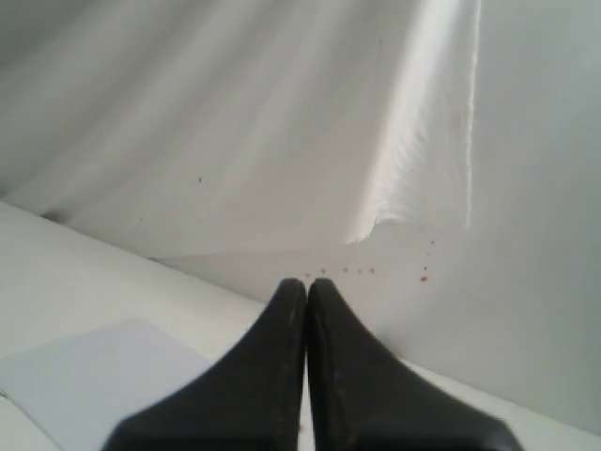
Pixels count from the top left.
Measured from the camera, the point at 140,244 is 34.7 inches away.
Seen from the camera, the point at 574,392 lies at a depth of 25.8 inches.
Of the paper at 95,377 and the point at 454,123, the one with the larger depth is the point at 454,123.
The depth of the point at 319,276 is 30.0 inches.
From the camera's viewpoint, the farther of the point at 57,79 and the point at 506,40 is the point at 57,79.
